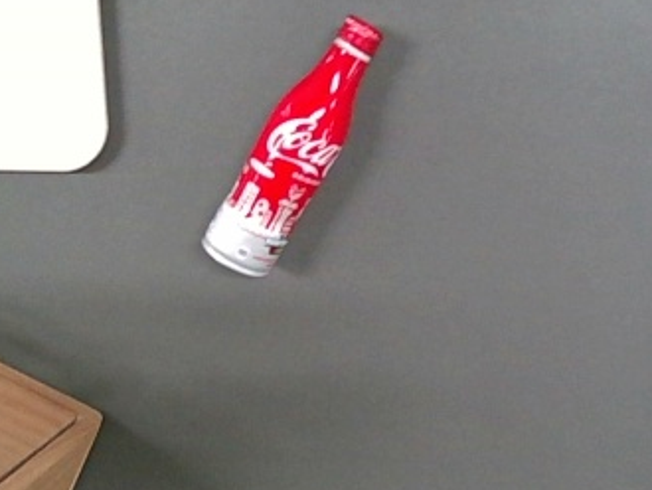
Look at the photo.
Pixel 647,38 and pixel 52,402: which one is nearer to the camera?
pixel 647,38

I'd like the distance from the camera to pixel 479,74. Give it in m. Leave out the unit.
0.523

Say the depth of pixel 382,62. Give it in m. Leave out the unit.
0.533

I want to know how far pixel 358,340 is from the camera. Give it in m. Leave out the unit.
0.573

What's the depth of pixel 121,236 in this frame, in m? Leave out the unit.
0.589

i need the depth for pixel 437,188
Give it in m. Leave out the unit.
0.542

